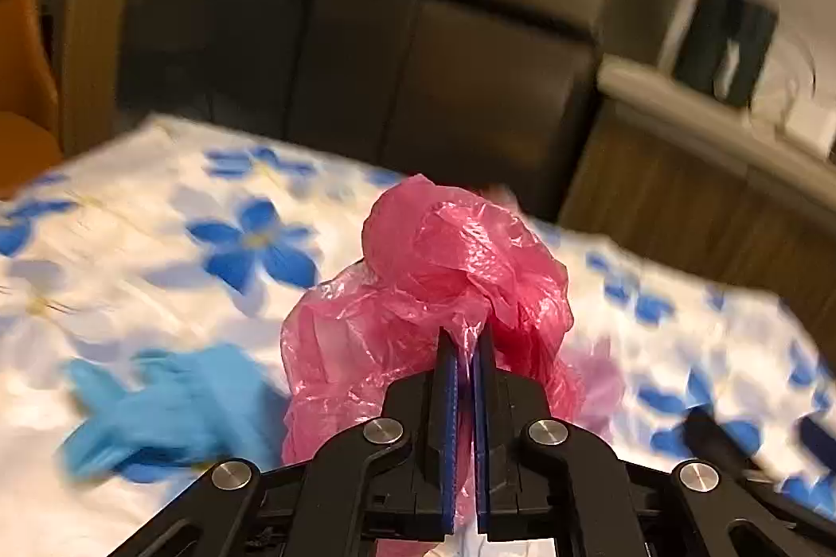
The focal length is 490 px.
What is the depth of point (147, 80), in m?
0.88
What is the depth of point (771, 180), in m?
0.77
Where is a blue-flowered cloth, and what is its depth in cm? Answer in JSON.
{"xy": [181, 238], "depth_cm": 27.9}
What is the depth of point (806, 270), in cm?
76.1
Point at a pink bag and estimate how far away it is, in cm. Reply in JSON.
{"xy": [455, 262], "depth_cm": 12.5}
